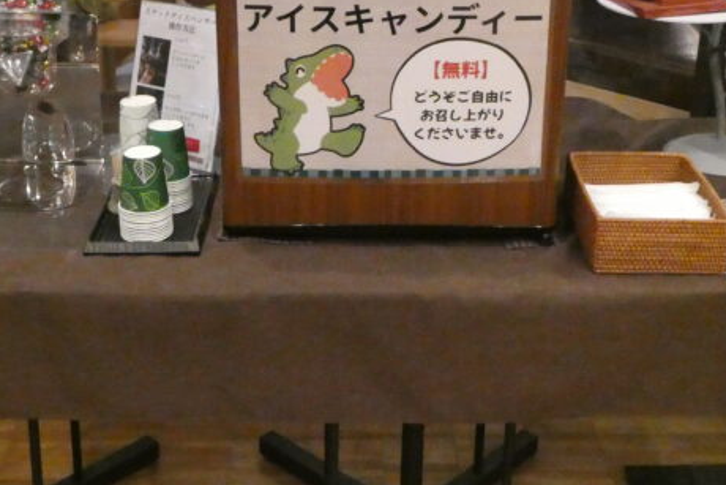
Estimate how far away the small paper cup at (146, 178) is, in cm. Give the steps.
Edge pixels: (143, 144), (143, 212)
Real span ≈ 9.6 cm
Span in the image = 212 - 144 = 68 px
Focal length ≈ 1120 px
Distance from the camera = focal length * real span / span in the image = 1120 * 9.6 / 68 = 158.1 cm
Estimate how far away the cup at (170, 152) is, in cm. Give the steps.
Edge pixels: (162, 119), (172, 181)
Real span ≈ 9.4 cm
Span in the image = sqrt((172 - 162)^2 + (181 - 119)^2) = 63 px
Distance from the camera = focal length * real span / span in the image = 1120 * 9.4 / 63 = 167.1 cm
